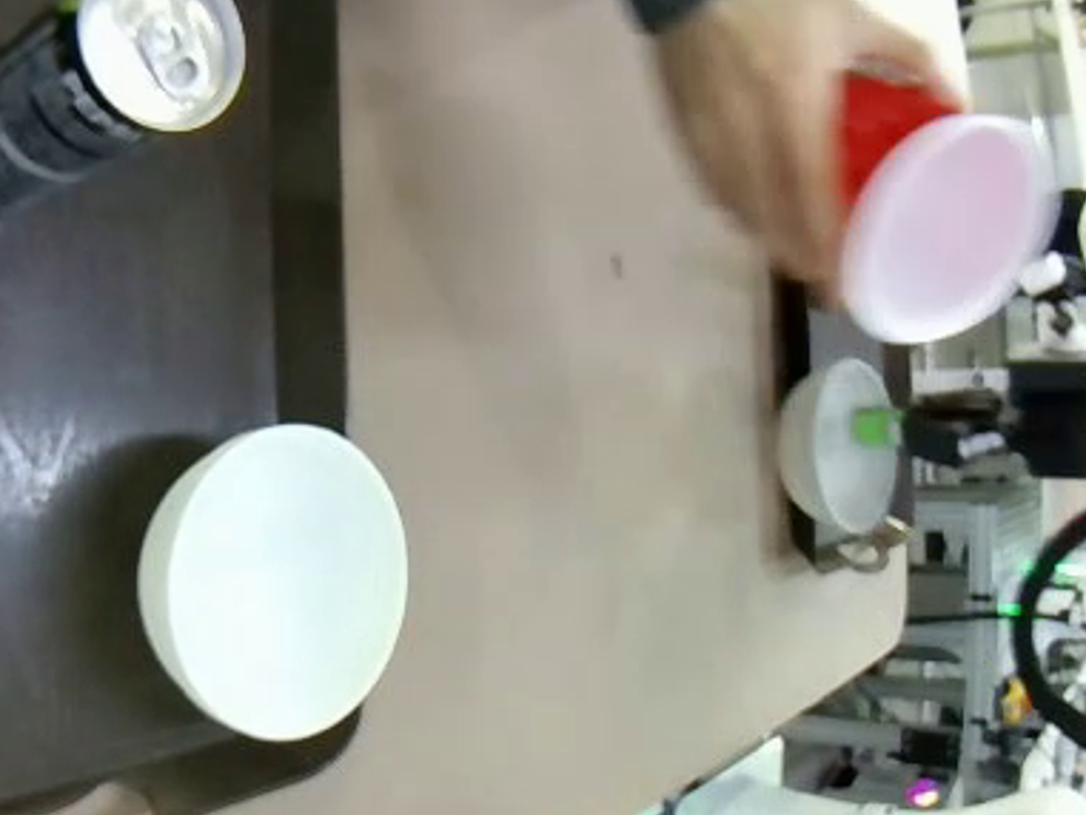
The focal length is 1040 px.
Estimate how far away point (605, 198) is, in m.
0.605
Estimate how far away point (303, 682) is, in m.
0.375
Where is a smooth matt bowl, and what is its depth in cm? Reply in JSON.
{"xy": [272, 579], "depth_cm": 37.1}
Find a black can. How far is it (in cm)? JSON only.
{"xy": [132, 61], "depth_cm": 23.7}
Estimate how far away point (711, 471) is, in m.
0.719
